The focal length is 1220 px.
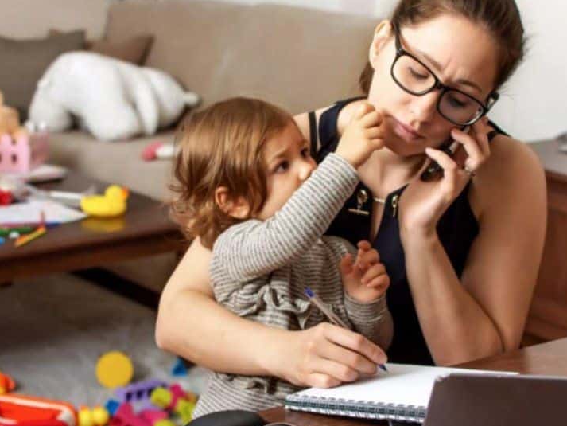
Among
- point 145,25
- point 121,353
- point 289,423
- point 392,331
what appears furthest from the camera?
point 145,25

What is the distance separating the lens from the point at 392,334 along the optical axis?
1666mm

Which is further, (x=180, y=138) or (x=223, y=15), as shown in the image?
(x=223, y=15)

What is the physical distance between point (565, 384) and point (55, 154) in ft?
10.6

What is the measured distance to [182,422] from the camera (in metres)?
2.87

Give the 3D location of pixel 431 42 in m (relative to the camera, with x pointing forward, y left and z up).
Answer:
(1.50, -0.18, 0.21)

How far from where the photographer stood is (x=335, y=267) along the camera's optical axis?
5.24 ft

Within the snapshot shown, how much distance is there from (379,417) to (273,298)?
0.37 m

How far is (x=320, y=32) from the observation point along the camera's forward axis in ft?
13.1

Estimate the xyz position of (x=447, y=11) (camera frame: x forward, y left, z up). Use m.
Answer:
(1.51, -0.20, 0.25)

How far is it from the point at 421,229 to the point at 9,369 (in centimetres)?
190

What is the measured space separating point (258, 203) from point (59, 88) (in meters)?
2.75

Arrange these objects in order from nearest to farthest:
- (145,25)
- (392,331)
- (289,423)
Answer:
(289,423), (392,331), (145,25)

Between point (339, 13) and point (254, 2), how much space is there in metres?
0.75

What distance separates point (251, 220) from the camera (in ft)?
5.11

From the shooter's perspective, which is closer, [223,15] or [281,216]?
[281,216]

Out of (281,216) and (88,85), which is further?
(88,85)

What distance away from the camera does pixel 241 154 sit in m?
1.56

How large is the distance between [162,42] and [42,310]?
1.28m

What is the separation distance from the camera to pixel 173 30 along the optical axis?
4527 mm

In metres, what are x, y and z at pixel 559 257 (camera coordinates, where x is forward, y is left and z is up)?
(3.22, -0.73, -0.12)

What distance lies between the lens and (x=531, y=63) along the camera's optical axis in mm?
3774

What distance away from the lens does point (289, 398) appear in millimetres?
1230
